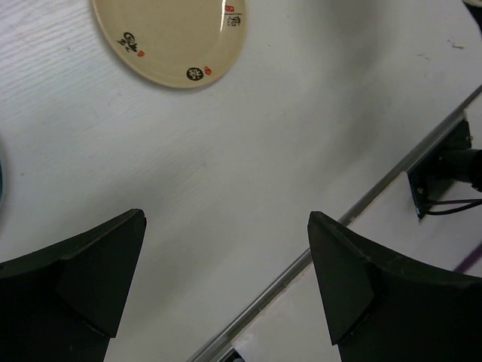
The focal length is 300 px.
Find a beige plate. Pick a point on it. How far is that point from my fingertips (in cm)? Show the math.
Where the fingertips would meet: at (224, 217), depth ≈ 14.9 cm
Beige plate: at (179, 43), depth ≈ 29.8 cm
Forward = object depth − fingertip depth = 29.8 − 14.9 = 14.9 cm
Right of the fingertips ≈ -5.1 cm
Down from the fingertips ≈ -15.9 cm
Total distance = √(forward² + right² + down²) = √(14.9² + (-5.1)² + (-15.9)²) = 22.4 cm
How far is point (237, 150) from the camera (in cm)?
35.3
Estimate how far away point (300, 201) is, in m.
0.416
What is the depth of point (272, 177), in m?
0.385
